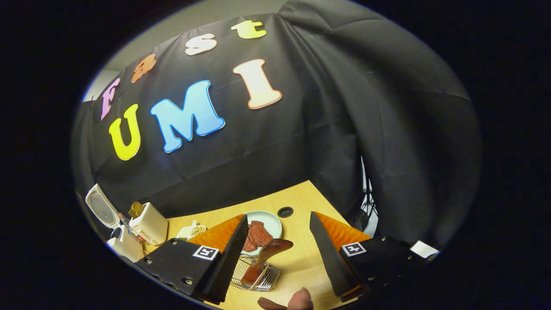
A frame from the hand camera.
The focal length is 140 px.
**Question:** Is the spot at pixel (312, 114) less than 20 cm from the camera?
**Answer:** No.

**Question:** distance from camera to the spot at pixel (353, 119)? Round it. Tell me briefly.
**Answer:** Estimated at 45 cm.

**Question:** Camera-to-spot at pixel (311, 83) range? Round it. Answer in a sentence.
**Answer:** It's 57 cm away.

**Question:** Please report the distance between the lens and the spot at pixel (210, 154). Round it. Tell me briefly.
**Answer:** 58 cm, roughly.

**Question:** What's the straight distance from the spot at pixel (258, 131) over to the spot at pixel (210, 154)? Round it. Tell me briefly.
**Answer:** 25 cm or so.

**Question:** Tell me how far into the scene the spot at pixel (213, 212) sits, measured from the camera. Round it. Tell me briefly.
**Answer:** 51 cm, roughly.

